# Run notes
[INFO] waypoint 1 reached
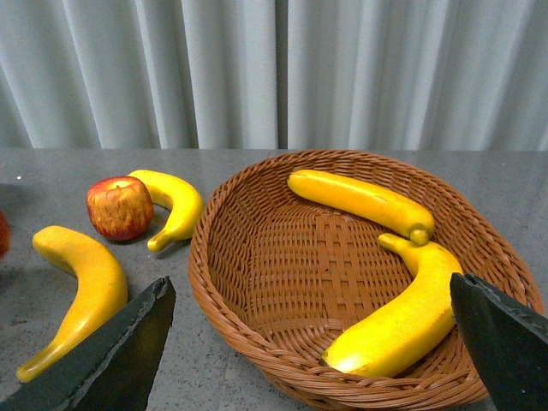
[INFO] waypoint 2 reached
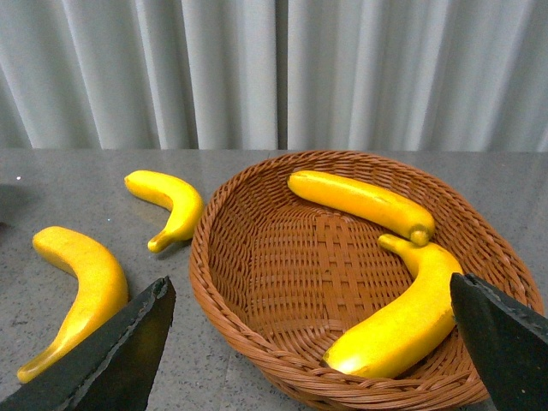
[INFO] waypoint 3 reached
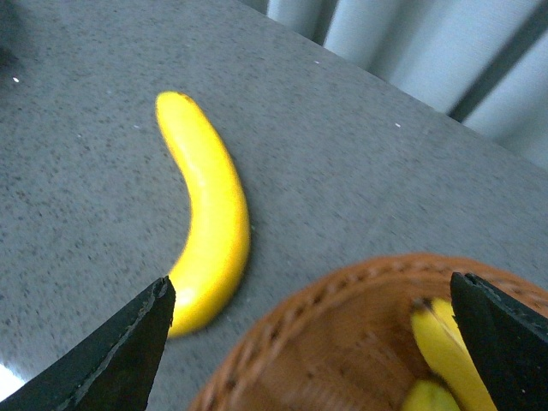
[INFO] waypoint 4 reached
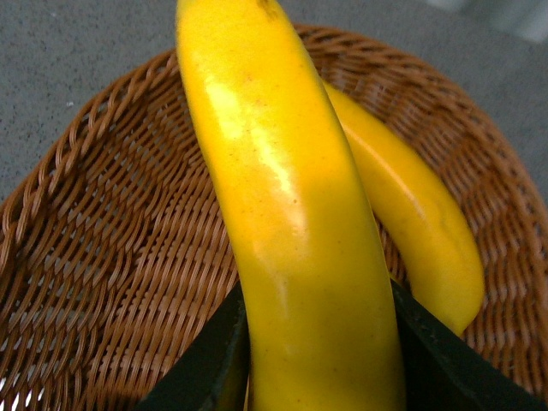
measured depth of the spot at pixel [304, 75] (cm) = 8
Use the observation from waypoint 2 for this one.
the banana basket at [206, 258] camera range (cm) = 26
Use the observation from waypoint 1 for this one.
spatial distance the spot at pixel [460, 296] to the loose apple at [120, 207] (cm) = 35
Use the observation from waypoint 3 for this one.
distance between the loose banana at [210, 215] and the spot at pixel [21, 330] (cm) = 13
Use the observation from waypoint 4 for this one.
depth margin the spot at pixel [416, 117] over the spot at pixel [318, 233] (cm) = 15
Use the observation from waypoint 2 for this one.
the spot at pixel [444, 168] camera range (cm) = 57
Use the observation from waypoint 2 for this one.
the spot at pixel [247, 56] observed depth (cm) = 58
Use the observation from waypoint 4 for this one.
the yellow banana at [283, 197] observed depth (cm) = 7
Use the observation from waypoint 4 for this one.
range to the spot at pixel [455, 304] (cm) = 17
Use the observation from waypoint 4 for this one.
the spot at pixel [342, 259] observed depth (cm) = 7
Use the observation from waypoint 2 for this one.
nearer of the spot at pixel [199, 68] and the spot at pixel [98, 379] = spot at pixel [98, 379]
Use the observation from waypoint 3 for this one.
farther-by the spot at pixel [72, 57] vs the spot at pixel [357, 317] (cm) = 11
